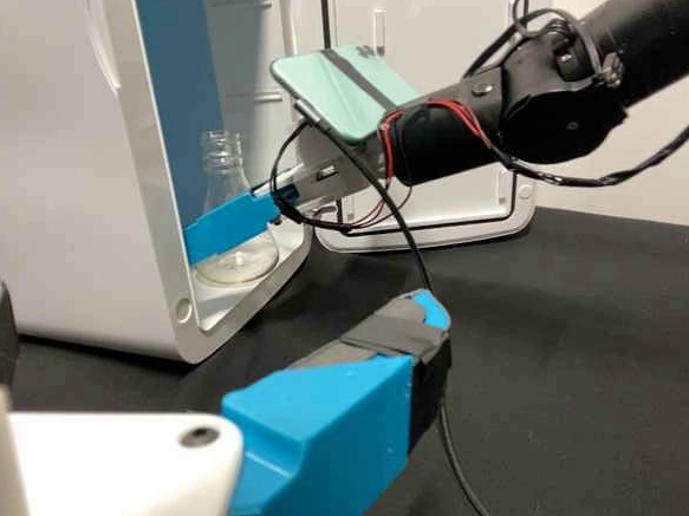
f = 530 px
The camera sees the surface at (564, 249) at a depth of 60 cm.
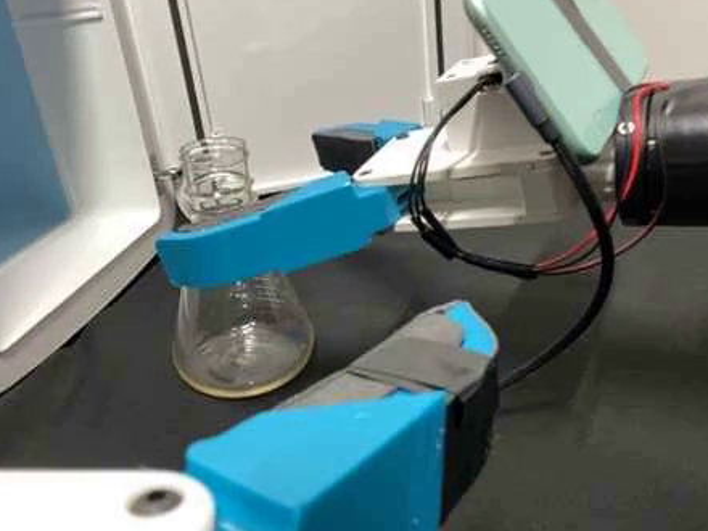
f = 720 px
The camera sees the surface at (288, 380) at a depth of 39 cm.
